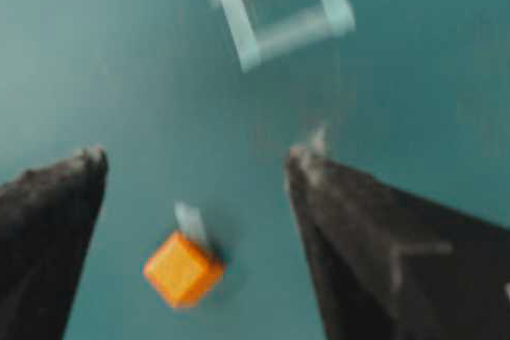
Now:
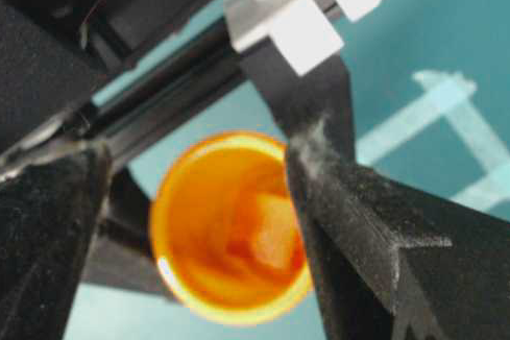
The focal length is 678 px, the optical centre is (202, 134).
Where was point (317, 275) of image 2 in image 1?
on the gripper
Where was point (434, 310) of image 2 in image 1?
on the gripper
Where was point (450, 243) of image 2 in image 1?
on the gripper
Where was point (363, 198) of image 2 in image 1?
on the gripper
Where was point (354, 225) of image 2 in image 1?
on the gripper
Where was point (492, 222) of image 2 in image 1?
on the gripper
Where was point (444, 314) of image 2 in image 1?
on the gripper
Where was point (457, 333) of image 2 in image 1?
on the gripper
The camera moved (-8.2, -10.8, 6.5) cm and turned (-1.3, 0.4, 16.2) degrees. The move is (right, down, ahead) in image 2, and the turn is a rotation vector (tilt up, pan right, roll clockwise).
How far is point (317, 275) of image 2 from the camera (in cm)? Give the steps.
In image 1: it moves with the camera, so can't triangulate
Estimated depth ≈ 13.6 cm
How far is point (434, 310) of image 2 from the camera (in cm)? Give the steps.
In image 1: it moves with the camera, so can't triangulate
Estimated depth ≈ 8.0 cm
